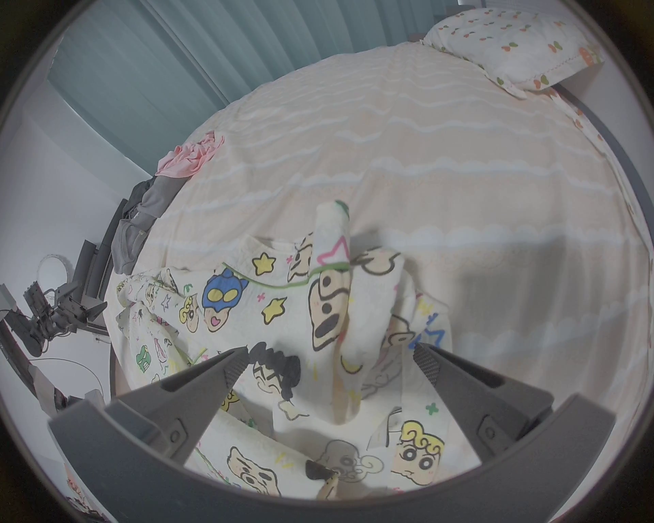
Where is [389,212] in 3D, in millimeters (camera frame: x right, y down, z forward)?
(51, -40, 136)

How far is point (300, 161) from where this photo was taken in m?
0.208

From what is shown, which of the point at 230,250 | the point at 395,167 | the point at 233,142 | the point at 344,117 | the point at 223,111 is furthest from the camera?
the point at 223,111

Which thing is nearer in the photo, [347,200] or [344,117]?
[347,200]

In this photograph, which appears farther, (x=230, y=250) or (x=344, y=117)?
(x=344, y=117)

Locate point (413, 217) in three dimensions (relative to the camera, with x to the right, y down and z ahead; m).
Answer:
(0.068, -0.035, 0.128)

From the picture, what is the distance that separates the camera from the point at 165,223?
1.126 feet

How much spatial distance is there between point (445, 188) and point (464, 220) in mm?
34

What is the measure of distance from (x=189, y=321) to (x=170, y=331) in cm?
6.2

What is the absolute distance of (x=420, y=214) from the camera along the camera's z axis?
0.414 ft

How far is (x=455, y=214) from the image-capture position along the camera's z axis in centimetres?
11.5

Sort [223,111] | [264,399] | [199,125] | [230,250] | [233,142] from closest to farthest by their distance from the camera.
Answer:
[264,399] → [230,250] → [233,142] → [223,111] → [199,125]

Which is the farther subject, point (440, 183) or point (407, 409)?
point (440, 183)

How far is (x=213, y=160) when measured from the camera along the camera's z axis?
0.358 metres

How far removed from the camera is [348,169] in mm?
168

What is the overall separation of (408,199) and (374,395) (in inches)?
5.80

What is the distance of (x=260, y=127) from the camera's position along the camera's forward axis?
0.331 meters

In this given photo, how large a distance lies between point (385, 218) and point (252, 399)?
189 mm

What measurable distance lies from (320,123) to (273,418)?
1.222 ft

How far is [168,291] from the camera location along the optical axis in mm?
184

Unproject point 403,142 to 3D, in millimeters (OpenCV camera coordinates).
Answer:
(82, -128, 158)

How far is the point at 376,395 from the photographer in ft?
0.308

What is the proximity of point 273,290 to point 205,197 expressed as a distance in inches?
10.84
